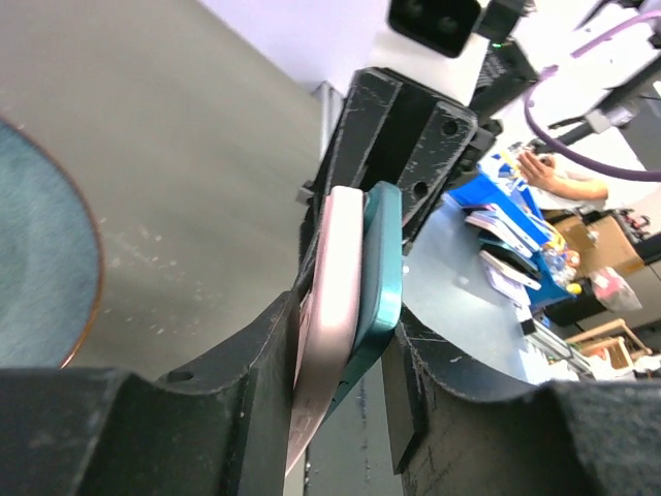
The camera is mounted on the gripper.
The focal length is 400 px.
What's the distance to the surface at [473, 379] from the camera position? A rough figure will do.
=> 70 millimeters
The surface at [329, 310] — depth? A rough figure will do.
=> 114 millimeters
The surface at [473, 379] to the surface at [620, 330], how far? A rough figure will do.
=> 3932 millimeters
